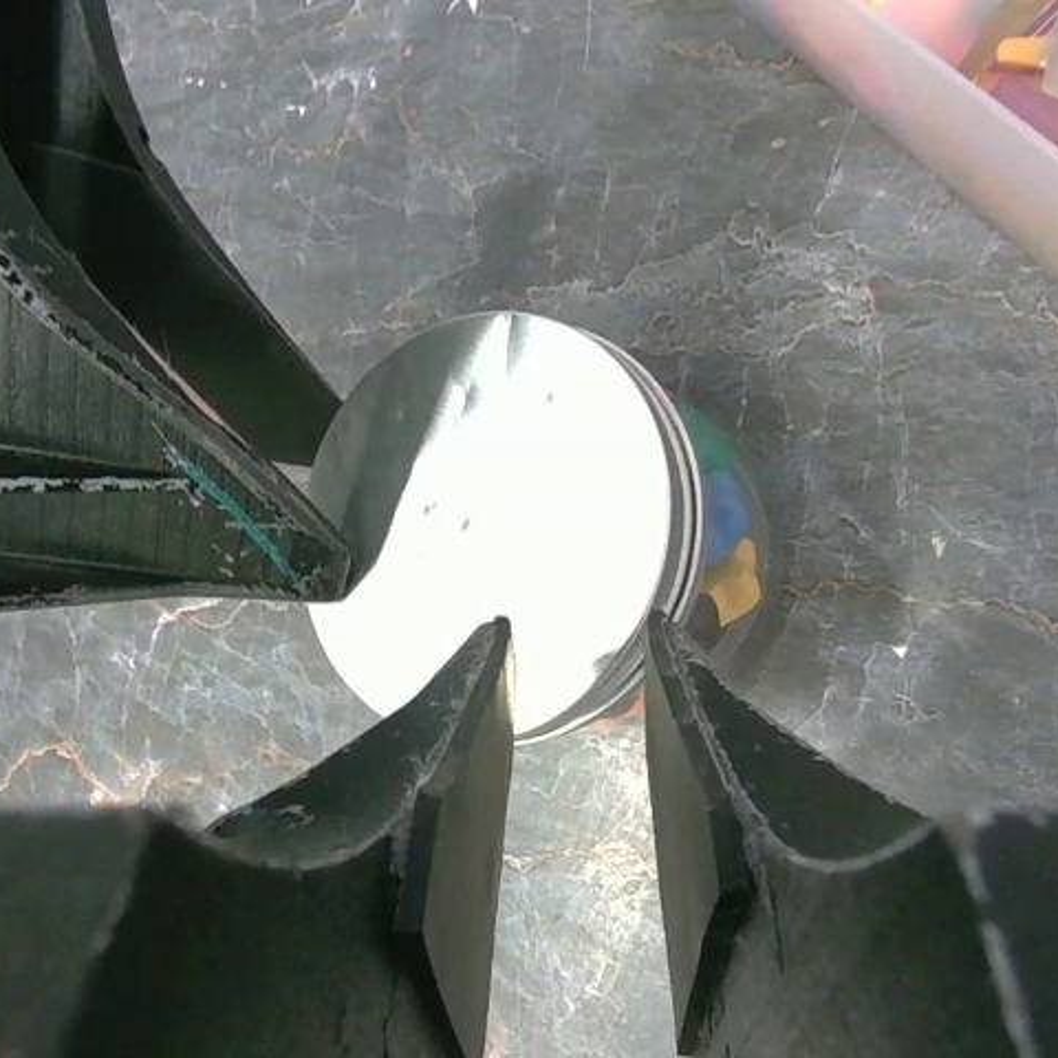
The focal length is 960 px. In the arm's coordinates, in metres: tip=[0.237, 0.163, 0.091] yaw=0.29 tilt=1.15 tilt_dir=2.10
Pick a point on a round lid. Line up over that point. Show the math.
Round lid: pixel (492, 468)
Where the gripper would land: (619, 646)
Error right in the image ≈ -0.026 m
Error up in the image ≈ 0.035 m
Image right, in the arm's axes = (cos(yaw), sin(yaw)) = (cos(0.29), sin(0.29)) = (0.958, 0.286)
Image up, in the arm's axes = (-sin(yaw), cos(yaw)) = (-0.286, 0.958)
Move = error right × image right + error up × image up = -0.026 × (0.958, 0.286) + 0.035 × (-0.286, 0.958) = (-0.035, 0.026) m
Target = tip + move = (0.237, 0.163) + (-0.035, 0.026) = (0.202, 0.189) m
Length of the move = √((-0.035)² + 0.026²) = 0.044 m
Lined up to begin with (within 0.02 m)? 0.044 ≥ 0.02, so no
